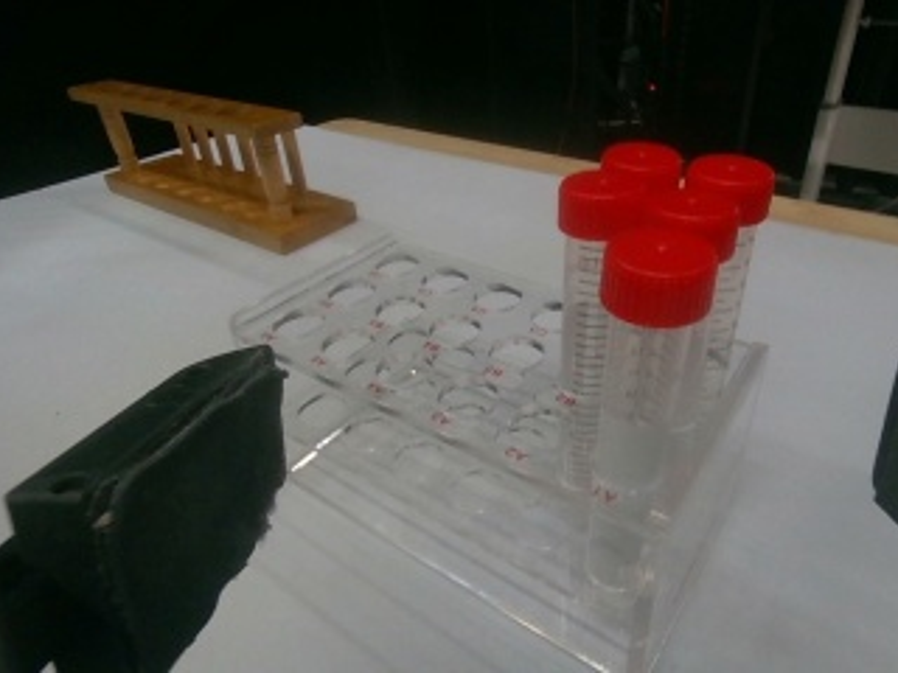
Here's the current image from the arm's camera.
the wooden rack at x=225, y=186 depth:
48.2 cm
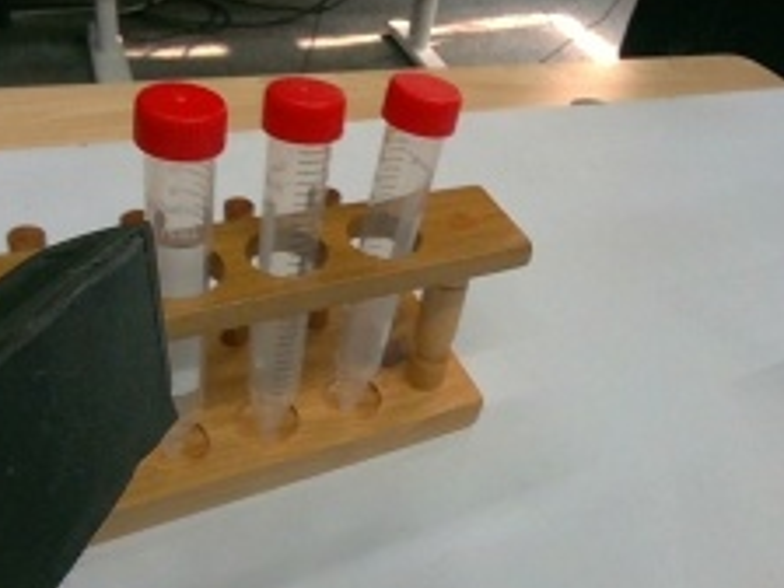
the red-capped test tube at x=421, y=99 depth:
20.2 cm
